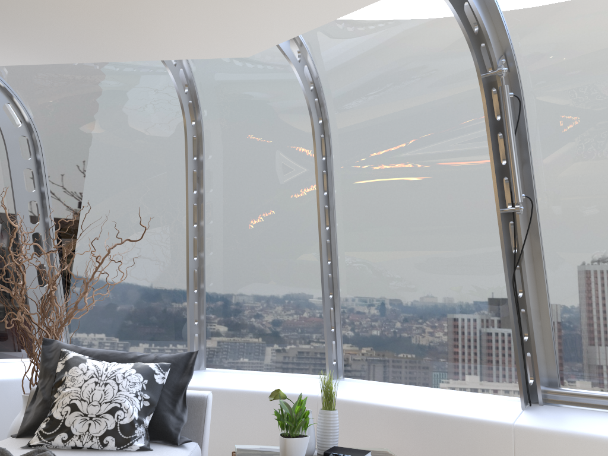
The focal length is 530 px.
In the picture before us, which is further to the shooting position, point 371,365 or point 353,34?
point 371,365

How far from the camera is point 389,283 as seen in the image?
4307mm

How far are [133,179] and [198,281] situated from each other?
3.64ft

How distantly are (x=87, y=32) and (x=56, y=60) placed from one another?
0.53 meters

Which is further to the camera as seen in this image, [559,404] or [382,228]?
[382,228]

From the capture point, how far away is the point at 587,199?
10.9 feet

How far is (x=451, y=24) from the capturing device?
3478mm

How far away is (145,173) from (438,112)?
2.65 metres

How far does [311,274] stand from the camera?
4693mm

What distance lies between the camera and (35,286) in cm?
488

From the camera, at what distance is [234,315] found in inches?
190

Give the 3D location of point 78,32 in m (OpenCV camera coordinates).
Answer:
(-1.42, -1.23, 3.32)

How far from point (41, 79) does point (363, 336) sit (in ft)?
11.7

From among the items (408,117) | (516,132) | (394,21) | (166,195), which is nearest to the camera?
(516,132)

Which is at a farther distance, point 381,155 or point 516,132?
point 381,155

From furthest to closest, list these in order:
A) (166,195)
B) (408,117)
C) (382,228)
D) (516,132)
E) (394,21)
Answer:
1. (166,195)
2. (382,228)
3. (408,117)
4. (394,21)
5. (516,132)

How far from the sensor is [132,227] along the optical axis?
4898 millimetres

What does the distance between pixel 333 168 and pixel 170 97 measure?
1551mm

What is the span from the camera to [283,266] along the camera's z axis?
4.73m

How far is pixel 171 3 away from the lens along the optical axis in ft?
9.77

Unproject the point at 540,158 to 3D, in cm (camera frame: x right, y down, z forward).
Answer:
(156, -46, 348)

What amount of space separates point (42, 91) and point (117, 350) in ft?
8.11

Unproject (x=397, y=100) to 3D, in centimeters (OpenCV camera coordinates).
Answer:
(72, -98, 403)
